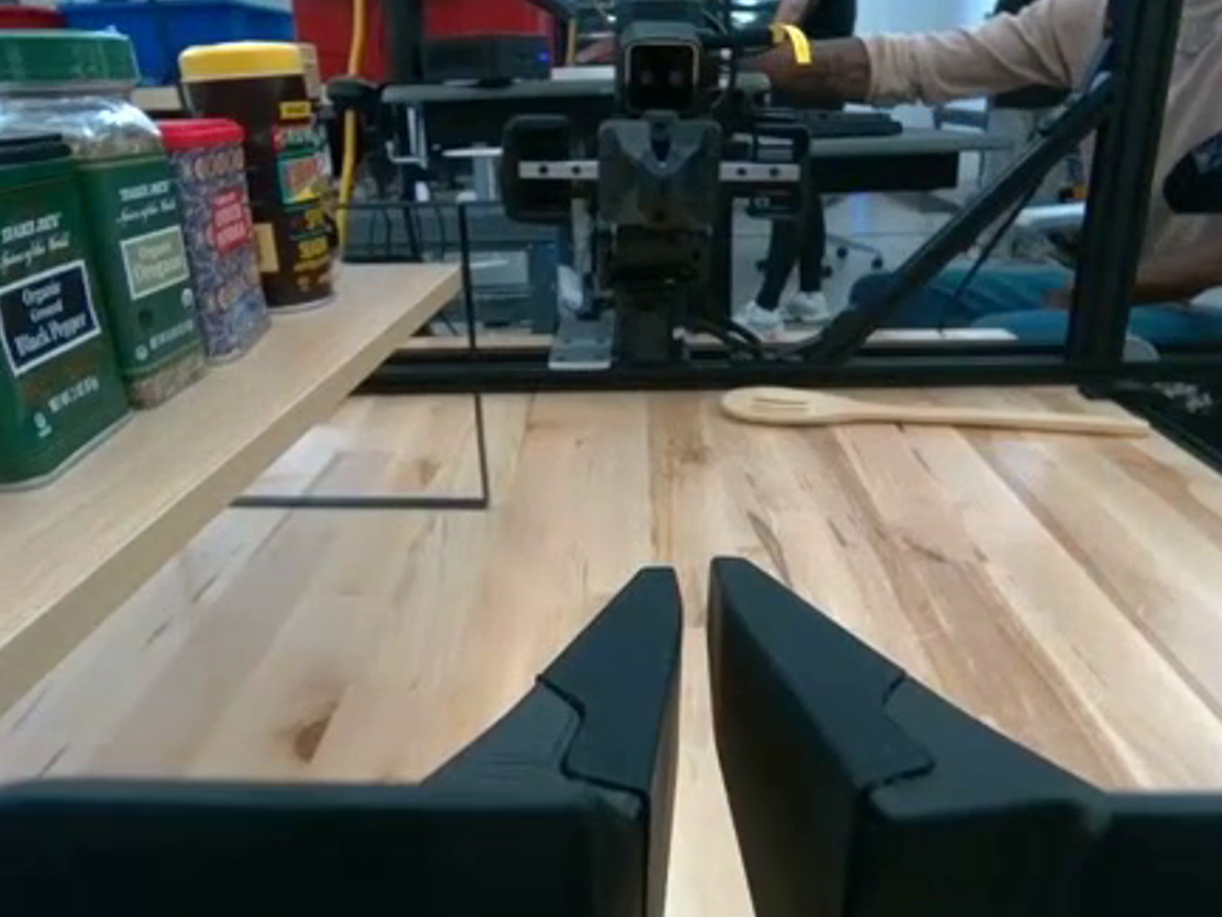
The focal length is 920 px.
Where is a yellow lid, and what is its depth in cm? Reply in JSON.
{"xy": [224, 58], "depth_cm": 39.8}
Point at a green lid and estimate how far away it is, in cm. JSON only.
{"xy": [9, 55], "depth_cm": 25.6}
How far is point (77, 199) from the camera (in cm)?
26.2
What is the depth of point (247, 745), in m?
0.347
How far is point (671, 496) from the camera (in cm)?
53.9
